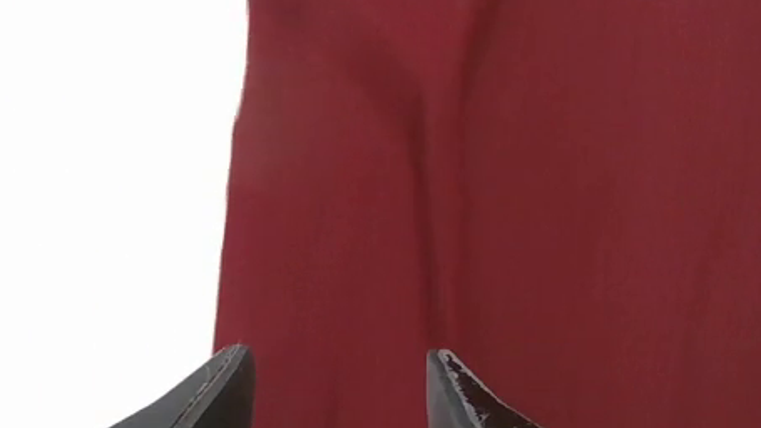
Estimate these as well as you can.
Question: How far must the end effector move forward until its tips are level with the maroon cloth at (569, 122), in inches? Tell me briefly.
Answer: The approach-axis offset between the TCP and the maroon cloth at (569, 122) is 5.4 in.

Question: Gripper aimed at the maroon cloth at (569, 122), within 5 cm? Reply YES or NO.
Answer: NO

